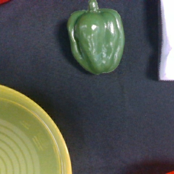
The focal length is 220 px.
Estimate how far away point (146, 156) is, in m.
0.229
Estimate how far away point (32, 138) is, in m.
0.226
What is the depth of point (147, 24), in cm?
22.8
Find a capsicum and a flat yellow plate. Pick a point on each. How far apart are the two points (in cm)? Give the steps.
Capsicum: pixel (97, 39), depth ≈ 18.9 cm
Flat yellow plate: pixel (21, 134), depth ≈ 22.7 cm
Offset across the image ≈ 11.9 cm
Depth offset = 22.7 - 18.9 = 3.8 cm
Straight-line distance = √(offset across the image² + depth offset²) = √(11.9² + 3.8²) = 12.5 cm
